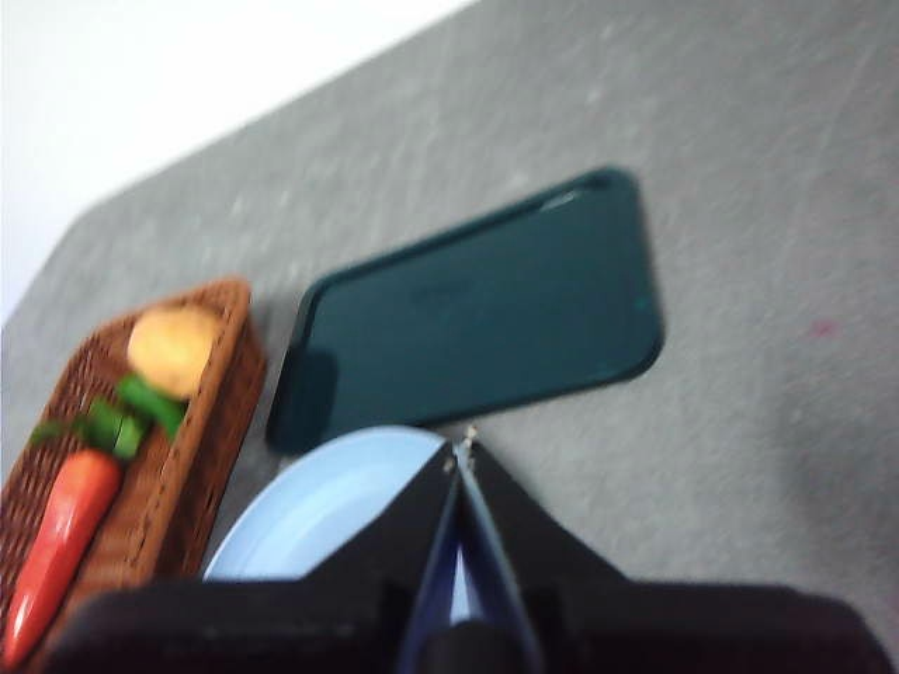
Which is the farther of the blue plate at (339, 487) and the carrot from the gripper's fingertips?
the carrot
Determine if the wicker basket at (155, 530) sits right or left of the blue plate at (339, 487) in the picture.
left
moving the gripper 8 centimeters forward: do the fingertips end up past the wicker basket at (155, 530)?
no
